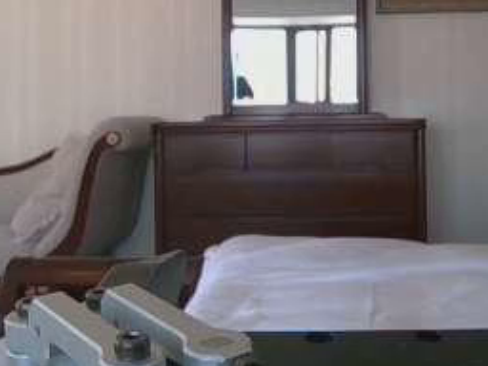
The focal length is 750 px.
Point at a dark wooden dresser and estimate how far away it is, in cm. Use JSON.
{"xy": [231, 174], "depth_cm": 314.6}
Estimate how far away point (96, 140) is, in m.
2.913
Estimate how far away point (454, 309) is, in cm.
107.8
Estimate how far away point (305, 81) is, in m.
3.587
